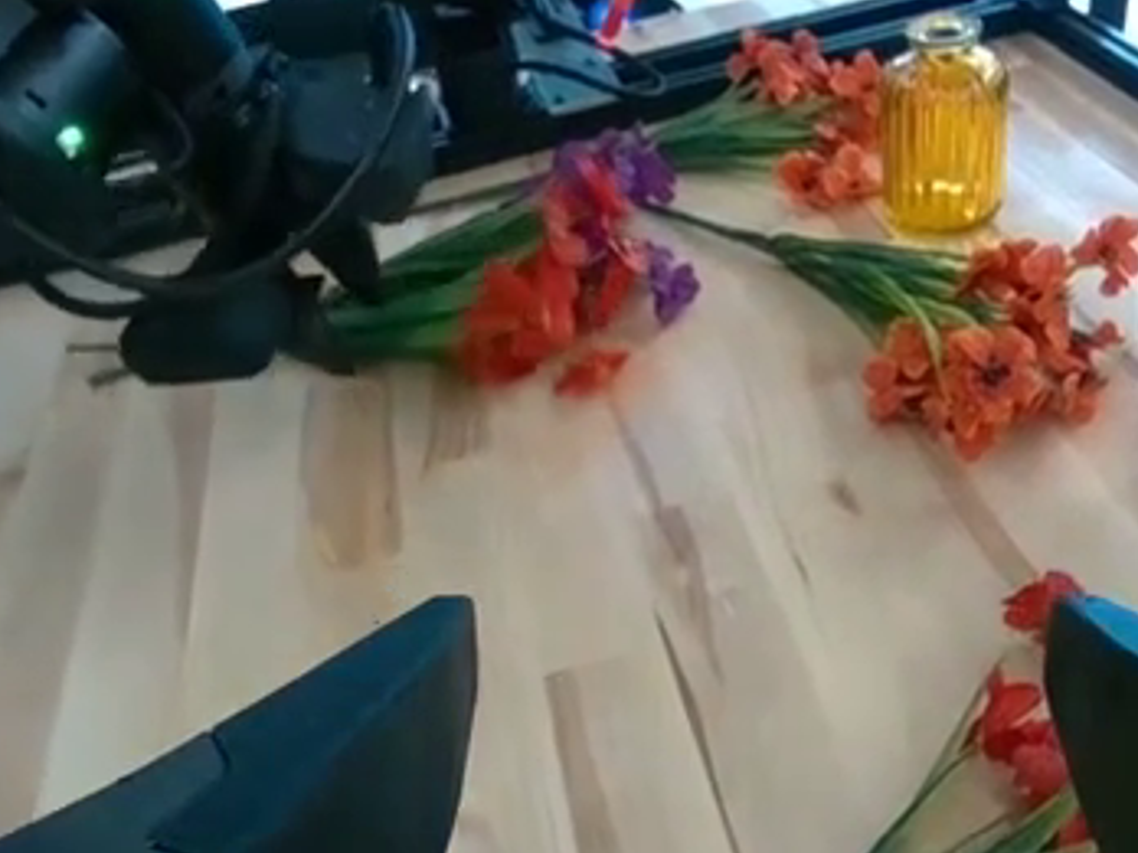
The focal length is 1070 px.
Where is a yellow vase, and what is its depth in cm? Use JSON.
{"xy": [943, 83], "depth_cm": 50.1}
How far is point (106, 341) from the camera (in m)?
0.58
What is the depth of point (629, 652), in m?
0.38
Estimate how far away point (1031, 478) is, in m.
0.41
